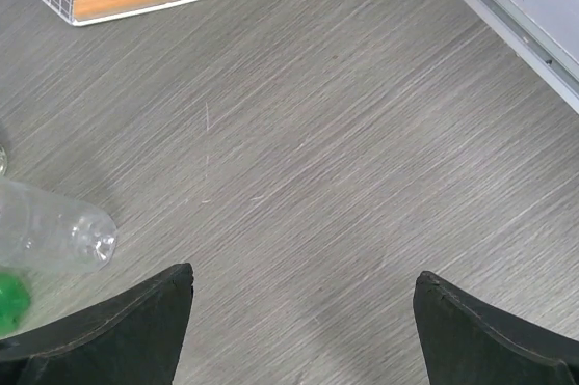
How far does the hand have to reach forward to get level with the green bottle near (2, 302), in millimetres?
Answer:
99
